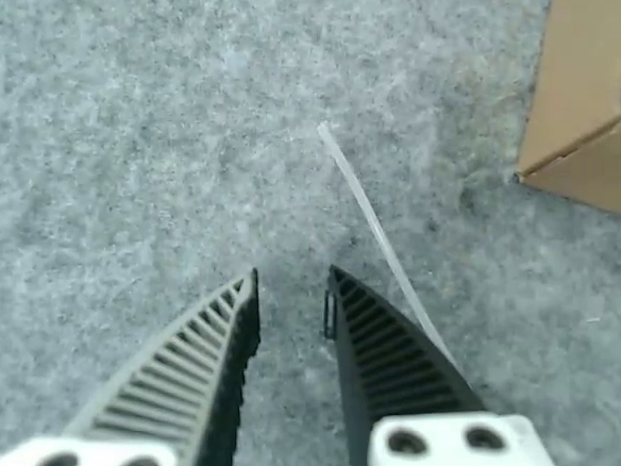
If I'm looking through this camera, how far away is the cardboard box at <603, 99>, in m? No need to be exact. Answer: 0.13 m
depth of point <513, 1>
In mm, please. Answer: 187 mm
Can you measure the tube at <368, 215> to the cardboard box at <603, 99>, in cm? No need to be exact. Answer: 8 cm
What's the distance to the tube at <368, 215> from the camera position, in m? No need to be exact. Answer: 0.16 m
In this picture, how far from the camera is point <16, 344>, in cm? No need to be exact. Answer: 15 cm
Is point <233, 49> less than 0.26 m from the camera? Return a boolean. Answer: True
